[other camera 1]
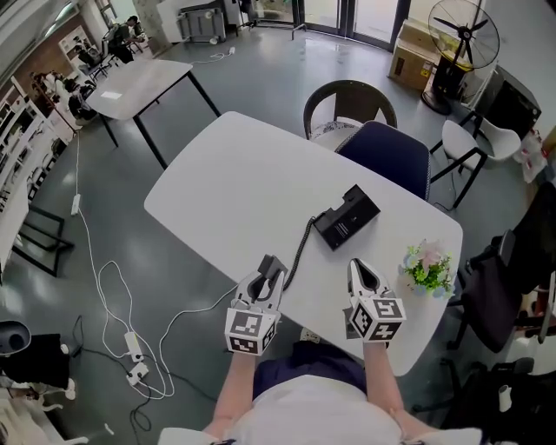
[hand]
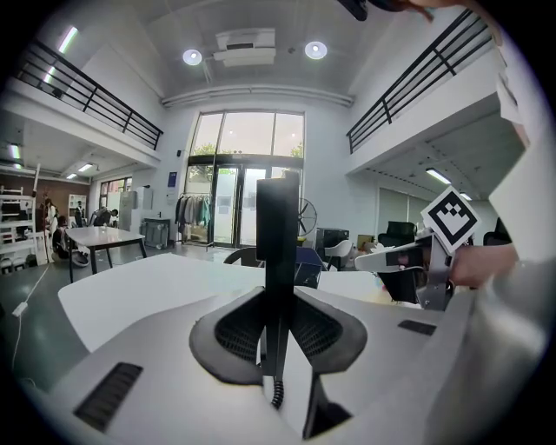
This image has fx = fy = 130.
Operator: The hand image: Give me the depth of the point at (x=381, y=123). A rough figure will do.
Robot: approximately 1.9 m
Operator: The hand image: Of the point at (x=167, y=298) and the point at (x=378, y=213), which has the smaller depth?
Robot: the point at (x=167, y=298)
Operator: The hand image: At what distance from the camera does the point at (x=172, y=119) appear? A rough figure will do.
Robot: approximately 3.1 m
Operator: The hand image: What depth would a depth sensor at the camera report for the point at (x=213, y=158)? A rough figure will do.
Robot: approximately 3.4 m
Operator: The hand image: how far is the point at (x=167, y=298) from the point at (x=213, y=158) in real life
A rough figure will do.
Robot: approximately 4.0 m
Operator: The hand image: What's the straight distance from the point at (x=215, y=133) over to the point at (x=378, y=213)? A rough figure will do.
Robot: approximately 5.5 m
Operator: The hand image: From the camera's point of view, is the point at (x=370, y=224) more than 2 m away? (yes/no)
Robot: yes
